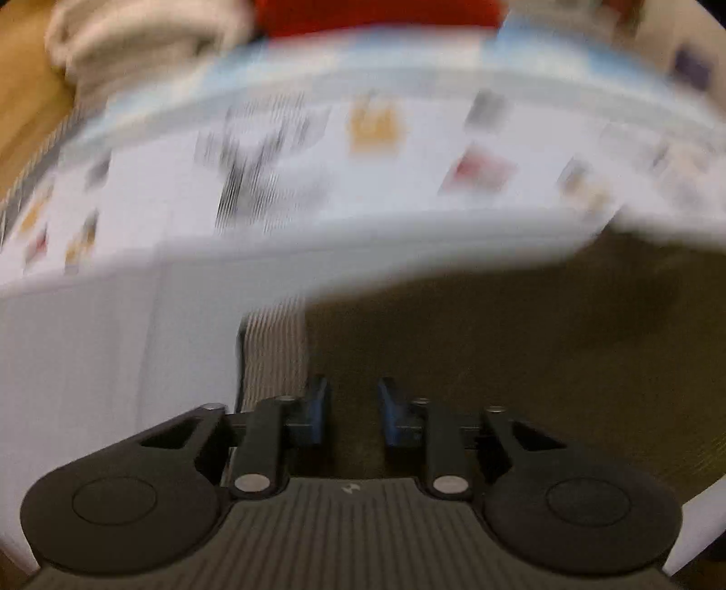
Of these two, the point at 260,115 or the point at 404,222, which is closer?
the point at 404,222

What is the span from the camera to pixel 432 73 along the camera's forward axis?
0.473m

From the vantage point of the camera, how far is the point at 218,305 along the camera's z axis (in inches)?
10.45

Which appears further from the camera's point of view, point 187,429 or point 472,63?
point 472,63

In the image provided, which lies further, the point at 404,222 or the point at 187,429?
the point at 404,222

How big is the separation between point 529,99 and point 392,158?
1.049 ft

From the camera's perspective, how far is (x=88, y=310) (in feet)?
0.906

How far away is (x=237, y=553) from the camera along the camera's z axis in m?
0.041

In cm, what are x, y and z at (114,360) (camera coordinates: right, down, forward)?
(-21.3, 5.1, 24.4)

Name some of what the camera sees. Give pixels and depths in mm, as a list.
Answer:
- white printed quilt (317, 181): 337 mm
- grey bed sheet (91, 354): 249 mm
- red cushion (376, 17): 558 mm
- olive-brown pants (521, 363): 165 mm

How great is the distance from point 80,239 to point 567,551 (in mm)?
518

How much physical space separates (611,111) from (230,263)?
70.6cm

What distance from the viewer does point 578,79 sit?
498 mm

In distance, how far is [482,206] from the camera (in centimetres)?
30.3

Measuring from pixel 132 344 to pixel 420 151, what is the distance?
1.175 feet

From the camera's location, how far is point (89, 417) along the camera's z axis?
0.216m

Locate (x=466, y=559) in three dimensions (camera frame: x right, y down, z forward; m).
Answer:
(0.018, 0.041, 0.040)

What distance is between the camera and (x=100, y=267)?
0.306 metres
